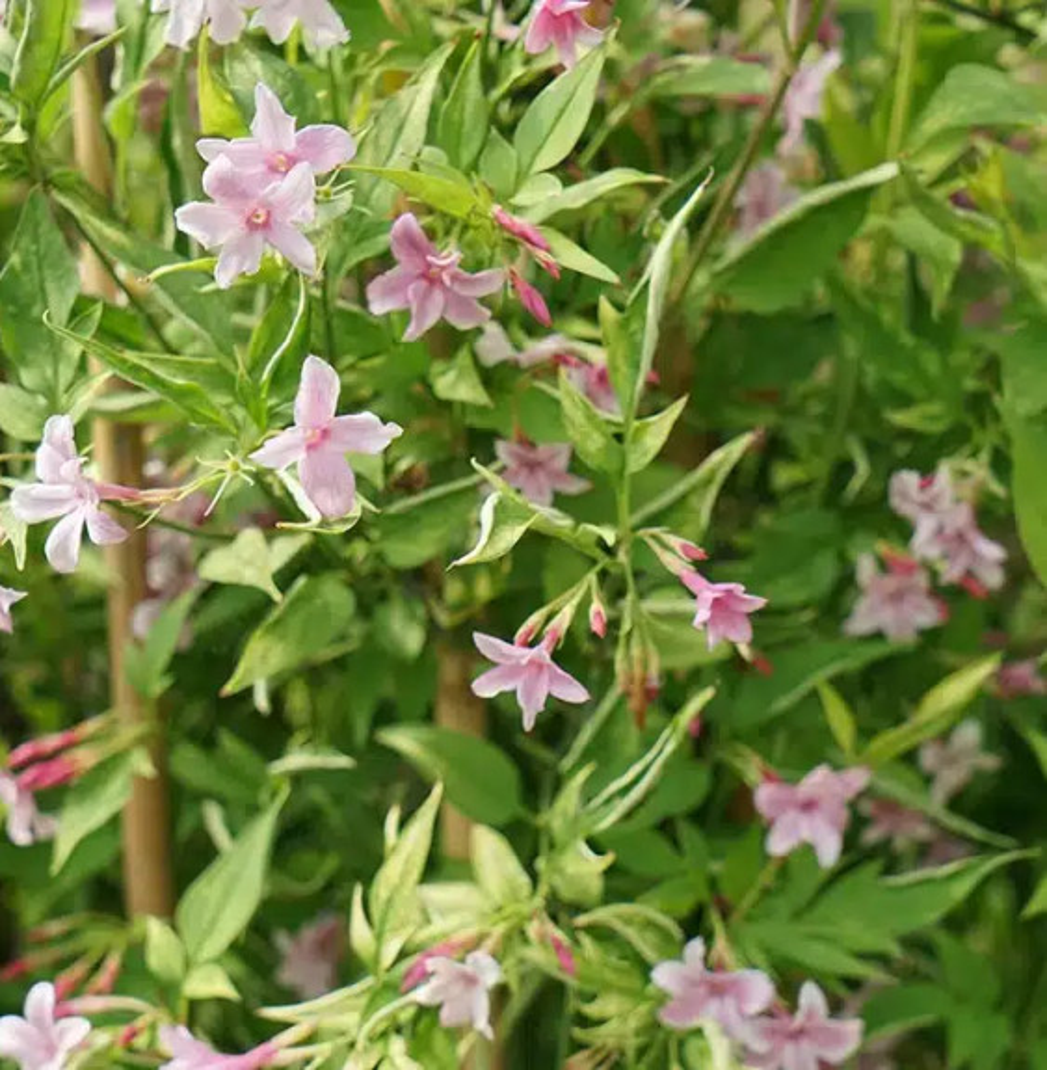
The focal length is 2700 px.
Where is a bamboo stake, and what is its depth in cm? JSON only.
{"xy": [125, 557], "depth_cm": 48.5}
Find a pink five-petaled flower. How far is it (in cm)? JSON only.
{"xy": [324, 441], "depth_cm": 35.9}
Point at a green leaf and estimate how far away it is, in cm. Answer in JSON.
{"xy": [798, 244], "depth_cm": 43.5}
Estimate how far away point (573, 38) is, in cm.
38.5
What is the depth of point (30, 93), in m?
0.390
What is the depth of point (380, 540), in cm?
42.0
